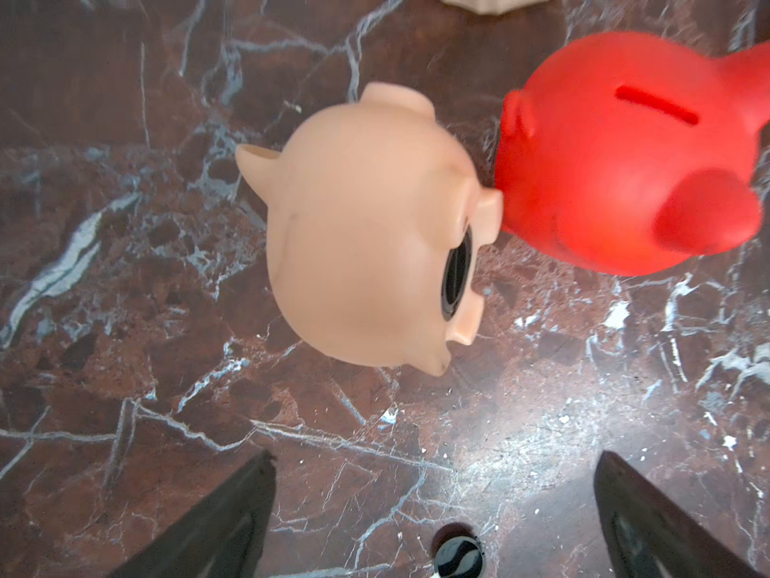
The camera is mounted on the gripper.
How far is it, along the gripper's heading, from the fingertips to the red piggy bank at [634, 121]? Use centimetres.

7.4 centimetres

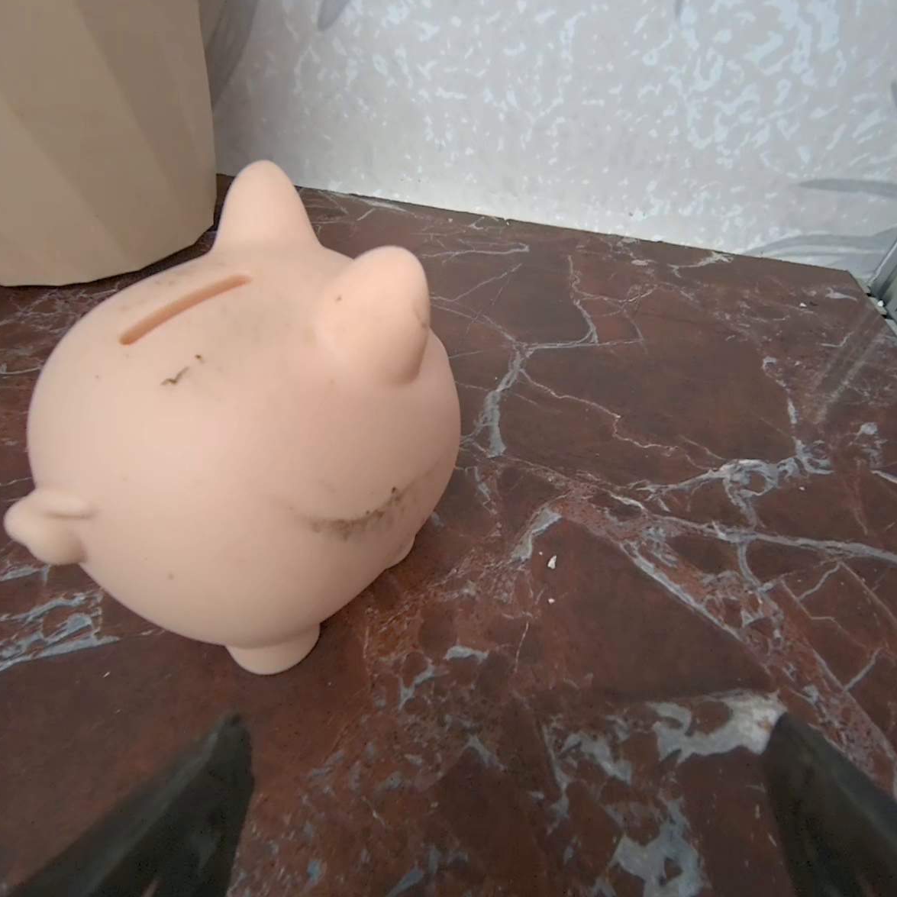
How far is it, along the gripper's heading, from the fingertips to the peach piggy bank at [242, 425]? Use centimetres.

4.0 centimetres

